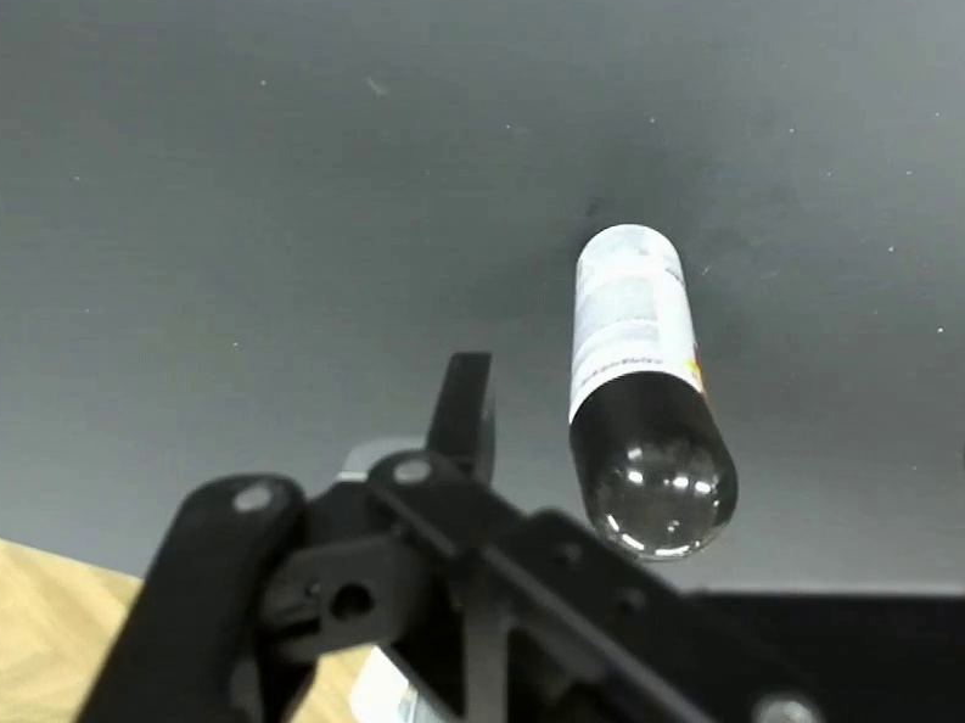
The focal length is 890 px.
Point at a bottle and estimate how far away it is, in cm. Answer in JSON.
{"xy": [655, 463], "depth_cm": 29.2}
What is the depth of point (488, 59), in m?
0.41
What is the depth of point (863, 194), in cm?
43.5
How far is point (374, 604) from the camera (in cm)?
11.5
